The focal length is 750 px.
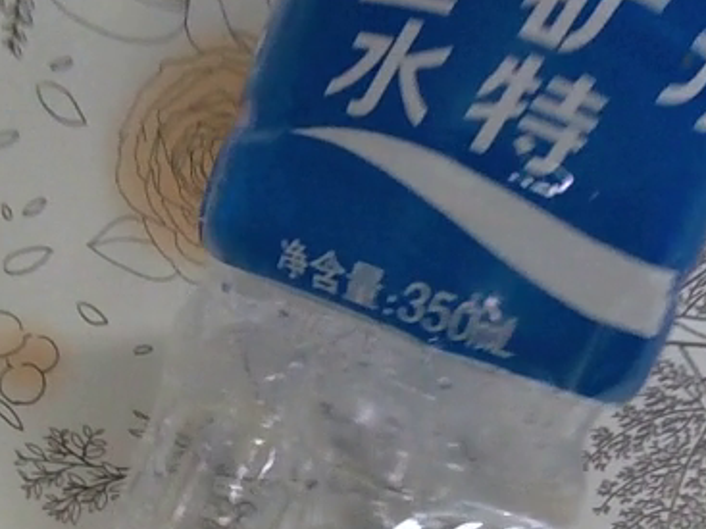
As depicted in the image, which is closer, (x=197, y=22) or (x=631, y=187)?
(x=631, y=187)

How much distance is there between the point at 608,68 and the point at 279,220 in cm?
3.5

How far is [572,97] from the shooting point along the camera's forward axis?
0.239 ft

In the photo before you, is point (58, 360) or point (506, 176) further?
point (58, 360)

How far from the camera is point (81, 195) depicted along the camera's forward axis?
13.3 cm

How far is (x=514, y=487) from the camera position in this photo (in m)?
0.133

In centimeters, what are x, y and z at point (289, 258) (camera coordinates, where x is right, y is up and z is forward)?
(-0.7, 0.0, 8.0)

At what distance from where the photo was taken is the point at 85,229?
0.133m

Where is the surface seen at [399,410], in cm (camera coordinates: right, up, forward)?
(0.8, -2.5, 12.9)

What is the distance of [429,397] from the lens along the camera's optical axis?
12.8cm

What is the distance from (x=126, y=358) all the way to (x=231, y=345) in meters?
0.020

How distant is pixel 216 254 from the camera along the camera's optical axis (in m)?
0.087

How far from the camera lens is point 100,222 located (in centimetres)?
13.3

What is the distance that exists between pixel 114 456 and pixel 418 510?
5.6 cm

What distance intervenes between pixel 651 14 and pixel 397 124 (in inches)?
1.02

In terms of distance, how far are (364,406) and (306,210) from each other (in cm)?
5.9

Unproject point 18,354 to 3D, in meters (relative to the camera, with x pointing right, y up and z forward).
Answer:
(-0.060, -0.016, 0.132)

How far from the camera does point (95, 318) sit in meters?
0.133

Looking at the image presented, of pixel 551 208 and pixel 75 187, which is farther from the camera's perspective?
pixel 75 187

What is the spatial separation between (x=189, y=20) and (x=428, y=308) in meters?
0.084

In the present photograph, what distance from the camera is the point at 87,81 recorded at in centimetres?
13.3
